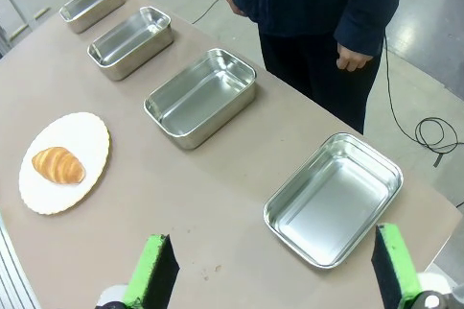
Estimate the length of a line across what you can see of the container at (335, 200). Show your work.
True size ≈ 18.6 cm
Opposite edges: (291, 249), (374, 149)
Apparent size = √((374 − 291)² + (249 − 149)²) = 130 px
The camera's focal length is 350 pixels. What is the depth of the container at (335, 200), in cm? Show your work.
Depth = focal length × true size ÷ apparent size = 350 × 18.6 ÷ 130 = 50.1 cm
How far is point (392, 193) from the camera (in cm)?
45.1
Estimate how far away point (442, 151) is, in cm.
149.5
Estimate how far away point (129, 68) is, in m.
0.682
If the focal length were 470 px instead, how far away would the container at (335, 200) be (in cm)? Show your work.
Depth = focal length × true size ÷ apparent size = 470 × 18.6 ÷ 130 = 67.2 cm
